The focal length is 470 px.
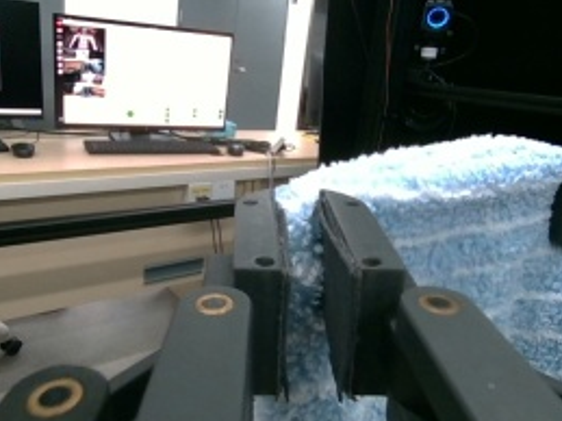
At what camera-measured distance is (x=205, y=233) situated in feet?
5.10

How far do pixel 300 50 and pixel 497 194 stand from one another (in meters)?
5.37

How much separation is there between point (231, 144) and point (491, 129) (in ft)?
2.85

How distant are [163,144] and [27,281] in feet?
2.04

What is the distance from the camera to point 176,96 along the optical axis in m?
1.68

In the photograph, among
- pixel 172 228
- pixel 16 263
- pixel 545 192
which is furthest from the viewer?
pixel 172 228

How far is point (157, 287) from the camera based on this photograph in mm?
1509

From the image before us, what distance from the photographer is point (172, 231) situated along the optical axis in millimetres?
1480

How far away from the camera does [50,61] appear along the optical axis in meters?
1.47

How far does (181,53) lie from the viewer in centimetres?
163.9

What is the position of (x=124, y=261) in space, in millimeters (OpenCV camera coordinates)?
(-479, 156, 1409)

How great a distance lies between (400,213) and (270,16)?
5.29 m

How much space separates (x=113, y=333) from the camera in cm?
177.9

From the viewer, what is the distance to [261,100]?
524.4 centimetres

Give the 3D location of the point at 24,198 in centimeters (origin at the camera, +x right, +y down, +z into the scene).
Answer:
(-64.5, -3.0, 113.8)

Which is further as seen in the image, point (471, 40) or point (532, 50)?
point (471, 40)

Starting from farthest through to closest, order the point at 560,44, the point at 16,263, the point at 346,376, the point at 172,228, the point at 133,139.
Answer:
the point at 133,139
the point at 172,228
the point at 16,263
the point at 560,44
the point at 346,376

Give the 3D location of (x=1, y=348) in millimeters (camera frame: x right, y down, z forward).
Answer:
(-980, 482, 1578)

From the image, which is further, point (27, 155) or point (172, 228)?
point (172, 228)

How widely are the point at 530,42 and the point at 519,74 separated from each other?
0.08 metres

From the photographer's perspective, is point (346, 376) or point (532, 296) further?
point (532, 296)

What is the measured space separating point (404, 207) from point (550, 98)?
1178 mm

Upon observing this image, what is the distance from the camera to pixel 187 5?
14.520ft
